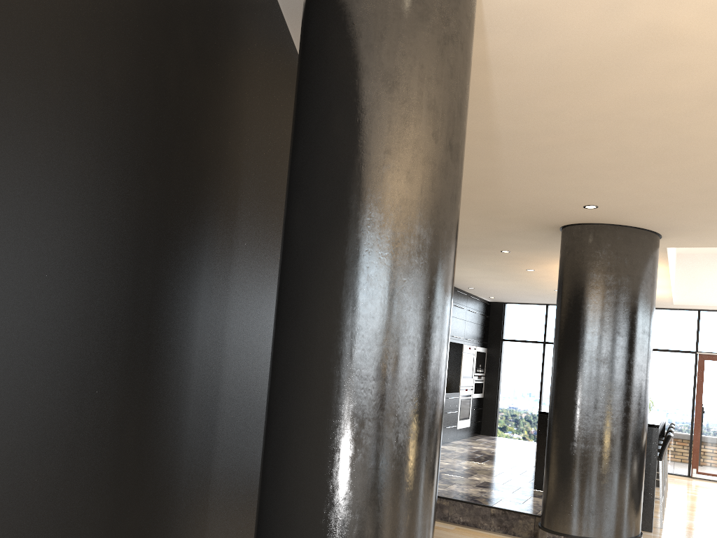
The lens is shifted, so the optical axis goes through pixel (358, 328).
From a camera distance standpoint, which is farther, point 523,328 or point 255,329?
point 523,328

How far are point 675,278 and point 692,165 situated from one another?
7.06 m

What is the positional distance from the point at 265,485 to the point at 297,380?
0.34m

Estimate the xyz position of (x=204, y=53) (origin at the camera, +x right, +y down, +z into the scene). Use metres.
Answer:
(-0.39, -0.69, 1.56)

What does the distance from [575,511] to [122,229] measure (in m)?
4.61

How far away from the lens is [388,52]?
171 centimetres

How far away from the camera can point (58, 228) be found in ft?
3.29

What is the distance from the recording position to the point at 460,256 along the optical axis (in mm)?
7068

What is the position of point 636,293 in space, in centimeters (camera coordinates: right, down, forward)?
(226, -28, 503)

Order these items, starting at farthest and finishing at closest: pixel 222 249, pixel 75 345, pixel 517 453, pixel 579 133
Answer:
pixel 517 453
pixel 579 133
pixel 222 249
pixel 75 345

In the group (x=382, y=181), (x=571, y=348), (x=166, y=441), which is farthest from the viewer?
(x=571, y=348)

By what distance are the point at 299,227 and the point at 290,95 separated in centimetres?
98

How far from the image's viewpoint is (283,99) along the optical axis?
2.39 m

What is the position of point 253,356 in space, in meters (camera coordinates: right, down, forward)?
(-0.38, 0.10, 2.27)

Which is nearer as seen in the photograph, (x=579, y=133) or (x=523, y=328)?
(x=579, y=133)

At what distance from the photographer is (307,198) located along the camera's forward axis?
69.7 inches

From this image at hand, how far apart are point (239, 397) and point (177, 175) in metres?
0.89

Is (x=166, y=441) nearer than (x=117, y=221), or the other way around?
(x=117, y=221)

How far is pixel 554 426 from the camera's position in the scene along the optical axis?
200 inches

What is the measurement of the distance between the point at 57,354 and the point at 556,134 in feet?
9.43

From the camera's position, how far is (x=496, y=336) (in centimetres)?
1161

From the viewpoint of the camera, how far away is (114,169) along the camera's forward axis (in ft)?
3.83

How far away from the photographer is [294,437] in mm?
1719
